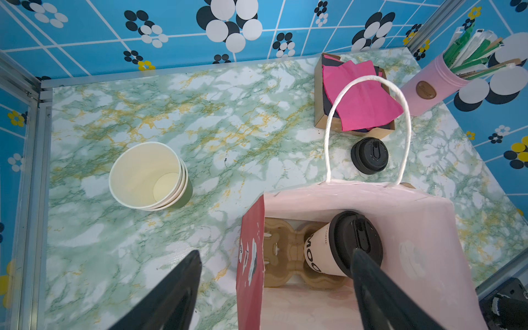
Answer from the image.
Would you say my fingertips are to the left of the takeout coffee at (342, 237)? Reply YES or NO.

YES.

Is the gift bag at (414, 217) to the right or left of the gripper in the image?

Right.

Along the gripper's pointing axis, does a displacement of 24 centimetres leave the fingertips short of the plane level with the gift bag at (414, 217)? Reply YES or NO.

NO.

